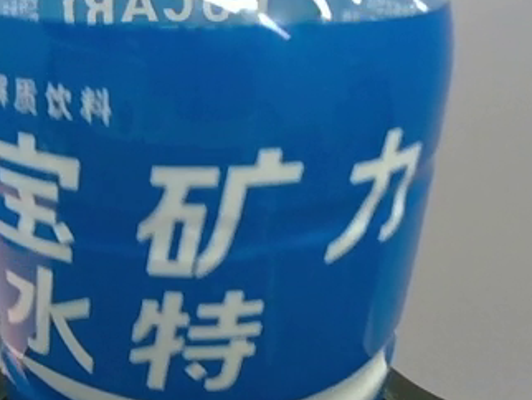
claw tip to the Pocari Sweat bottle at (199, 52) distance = 10 centimetres
